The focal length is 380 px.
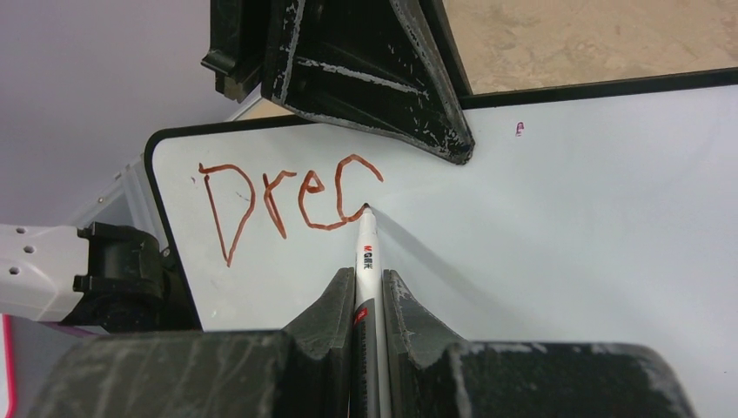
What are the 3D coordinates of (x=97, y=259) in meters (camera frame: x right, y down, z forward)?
(-0.227, 0.037, 0.305)

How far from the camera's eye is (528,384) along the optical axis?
3.3 centimetres

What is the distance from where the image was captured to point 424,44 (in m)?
0.130

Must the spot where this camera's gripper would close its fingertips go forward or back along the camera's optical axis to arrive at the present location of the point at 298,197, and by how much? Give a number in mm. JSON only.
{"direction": "forward", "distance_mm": 44}

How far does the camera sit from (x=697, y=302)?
0.498 feet

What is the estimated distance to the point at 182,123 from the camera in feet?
1.885

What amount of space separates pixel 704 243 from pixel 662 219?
17 millimetres

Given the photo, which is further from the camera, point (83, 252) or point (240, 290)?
point (83, 252)

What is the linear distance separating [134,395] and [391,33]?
0.431 ft

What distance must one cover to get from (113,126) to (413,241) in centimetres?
53.1

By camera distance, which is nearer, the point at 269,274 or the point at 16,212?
the point at 269,274

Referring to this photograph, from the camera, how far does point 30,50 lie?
1.374ft

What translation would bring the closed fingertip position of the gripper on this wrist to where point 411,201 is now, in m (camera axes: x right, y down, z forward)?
(0.019, -0.032, 0.029)

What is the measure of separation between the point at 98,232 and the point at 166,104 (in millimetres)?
297

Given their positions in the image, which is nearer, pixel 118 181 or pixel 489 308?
pixel 489 308

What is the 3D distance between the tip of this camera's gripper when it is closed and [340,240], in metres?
0.051

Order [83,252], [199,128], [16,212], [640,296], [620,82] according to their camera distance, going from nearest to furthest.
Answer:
1. [620,82]
2. [640,296]
3. [199,128]
4. [83,252]
5. [16,212]

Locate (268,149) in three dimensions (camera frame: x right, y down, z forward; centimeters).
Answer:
(-5.3, -3.2, 18.7)

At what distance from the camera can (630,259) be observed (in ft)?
0.511

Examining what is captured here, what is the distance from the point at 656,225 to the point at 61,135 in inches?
25.12

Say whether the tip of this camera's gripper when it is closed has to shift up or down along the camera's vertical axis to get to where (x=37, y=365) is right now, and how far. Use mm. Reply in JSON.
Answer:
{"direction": "down", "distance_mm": 168}

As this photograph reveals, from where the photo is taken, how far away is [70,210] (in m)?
0.566

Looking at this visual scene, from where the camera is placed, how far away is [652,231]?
0.150 meters

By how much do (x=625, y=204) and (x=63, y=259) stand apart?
36.8 centimetres

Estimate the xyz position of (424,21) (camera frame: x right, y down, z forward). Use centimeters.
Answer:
(1.7, -6.6, 12.8)

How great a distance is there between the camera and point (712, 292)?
0.488 feet

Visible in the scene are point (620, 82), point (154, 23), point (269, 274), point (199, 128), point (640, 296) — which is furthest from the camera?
point (154, 23)
